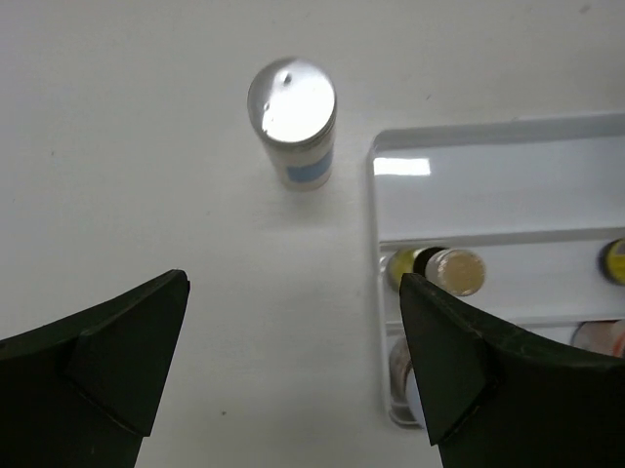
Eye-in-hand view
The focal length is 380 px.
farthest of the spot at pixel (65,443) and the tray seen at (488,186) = tray seen at (488,186)
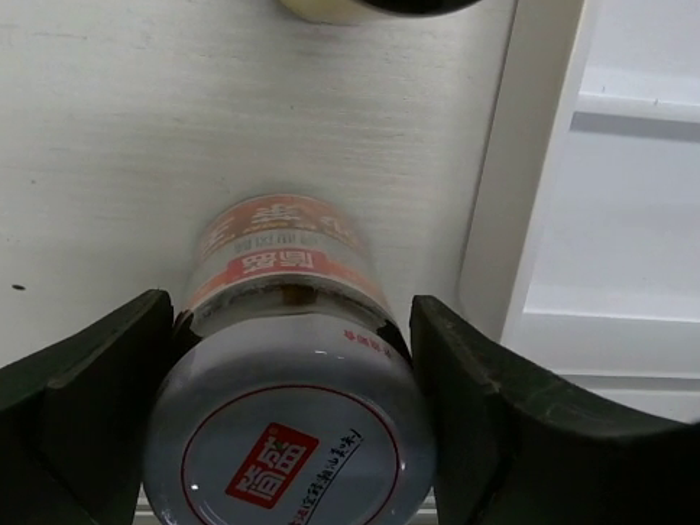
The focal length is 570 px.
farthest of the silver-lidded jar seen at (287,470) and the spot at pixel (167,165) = spot at pixel (167,165)
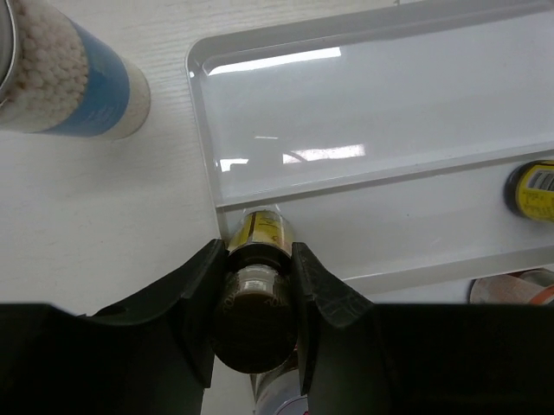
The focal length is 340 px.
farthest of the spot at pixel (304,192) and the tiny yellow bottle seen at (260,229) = spot at pixel (304,192)
